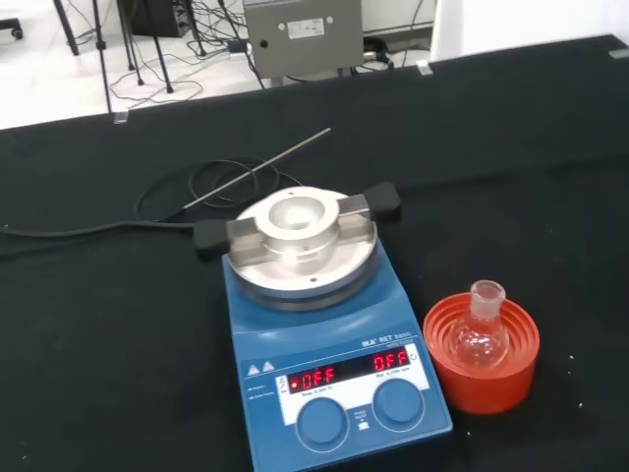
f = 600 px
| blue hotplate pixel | (319, 344) |
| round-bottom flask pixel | (481, 335) |
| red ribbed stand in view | YES |
